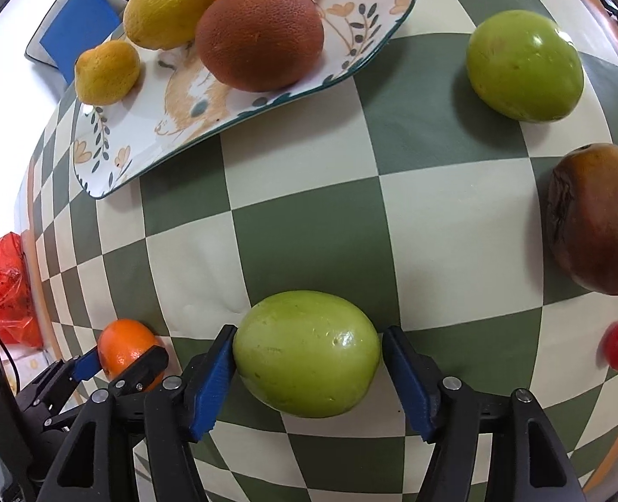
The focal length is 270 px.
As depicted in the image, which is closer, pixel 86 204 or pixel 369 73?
pixel 369 73

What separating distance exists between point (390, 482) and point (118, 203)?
30.2cm

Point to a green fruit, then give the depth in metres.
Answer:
(307, 351), 0.085 metres

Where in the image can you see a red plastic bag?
(5,287)

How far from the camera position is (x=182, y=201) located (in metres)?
0.15

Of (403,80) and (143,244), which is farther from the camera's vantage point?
(143,244)

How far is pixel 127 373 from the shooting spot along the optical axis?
0.362ft

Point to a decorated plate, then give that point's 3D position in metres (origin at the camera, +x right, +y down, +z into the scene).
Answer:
(149,132), at (-0.108, -0.082, 0.144)

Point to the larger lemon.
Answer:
[167,7]

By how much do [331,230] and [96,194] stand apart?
0.548ft

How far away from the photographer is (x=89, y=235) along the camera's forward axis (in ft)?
0.64

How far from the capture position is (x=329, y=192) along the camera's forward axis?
0.12 metres

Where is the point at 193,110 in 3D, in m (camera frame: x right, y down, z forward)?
(-0.068, -0.084, 0.131)

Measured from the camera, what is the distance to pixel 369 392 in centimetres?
12.8

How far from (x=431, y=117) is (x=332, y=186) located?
5.8cm

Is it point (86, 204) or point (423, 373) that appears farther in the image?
point (86, 204)

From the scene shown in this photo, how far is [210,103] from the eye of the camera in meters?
0.13

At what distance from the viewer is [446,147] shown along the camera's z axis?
103mm

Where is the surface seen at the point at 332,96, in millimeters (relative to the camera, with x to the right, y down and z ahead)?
(11, -76, 115)

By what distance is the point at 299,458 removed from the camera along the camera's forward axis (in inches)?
5.91

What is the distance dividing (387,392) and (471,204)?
105 mm

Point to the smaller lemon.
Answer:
(106,72)
